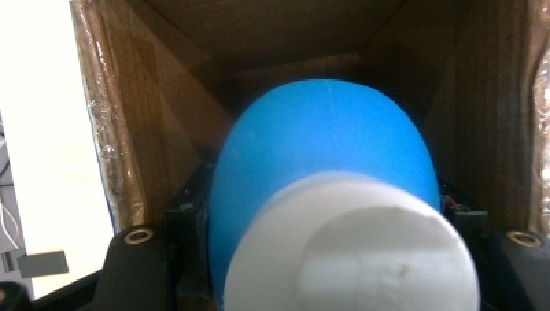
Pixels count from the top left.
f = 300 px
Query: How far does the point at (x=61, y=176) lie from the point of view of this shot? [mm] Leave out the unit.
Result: 266
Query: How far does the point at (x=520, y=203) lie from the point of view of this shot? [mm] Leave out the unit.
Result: 61
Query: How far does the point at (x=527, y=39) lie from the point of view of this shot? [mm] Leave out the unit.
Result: 62
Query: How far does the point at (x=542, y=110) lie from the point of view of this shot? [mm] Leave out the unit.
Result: 62
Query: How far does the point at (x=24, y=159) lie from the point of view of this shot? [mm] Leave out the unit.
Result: 267
